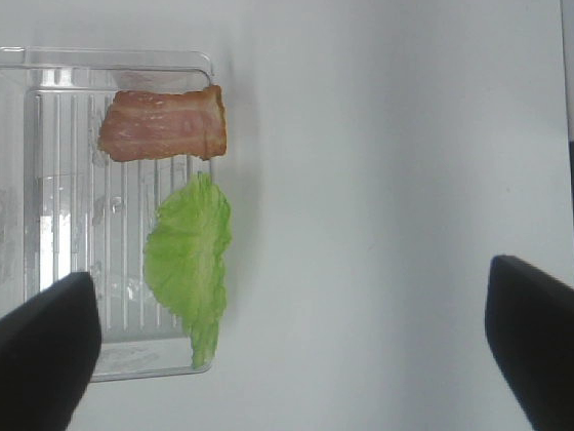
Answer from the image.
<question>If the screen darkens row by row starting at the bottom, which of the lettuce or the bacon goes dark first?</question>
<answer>the lettuce</answer>
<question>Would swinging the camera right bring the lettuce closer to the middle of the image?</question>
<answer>no</answer>
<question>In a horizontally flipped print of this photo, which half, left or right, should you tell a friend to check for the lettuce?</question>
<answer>right</answer>
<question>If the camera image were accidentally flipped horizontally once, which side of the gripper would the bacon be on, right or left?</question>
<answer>right</answer>
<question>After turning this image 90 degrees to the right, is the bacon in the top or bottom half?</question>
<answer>top</answer>
